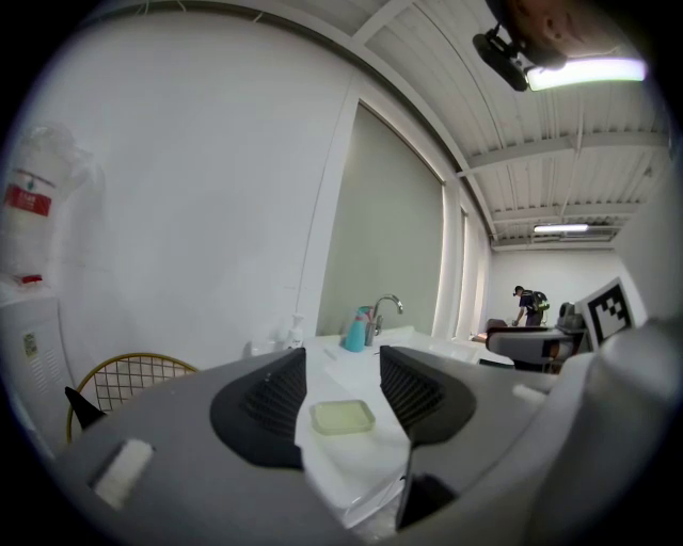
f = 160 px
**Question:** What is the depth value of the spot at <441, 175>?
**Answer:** 158.3 centimeters

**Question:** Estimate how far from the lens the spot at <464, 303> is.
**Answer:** 200.9 centimeters

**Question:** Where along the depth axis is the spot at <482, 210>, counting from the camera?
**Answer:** 207.4 centimeters

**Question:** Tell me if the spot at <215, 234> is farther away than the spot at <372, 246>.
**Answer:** no

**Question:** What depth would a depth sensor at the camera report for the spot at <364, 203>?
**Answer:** 90.6 centimeters

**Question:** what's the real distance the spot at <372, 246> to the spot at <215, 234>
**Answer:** 78.3 centimeters

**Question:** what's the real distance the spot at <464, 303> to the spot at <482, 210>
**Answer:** 157.3 centimeters

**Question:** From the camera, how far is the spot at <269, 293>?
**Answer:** 50.5 centimeters

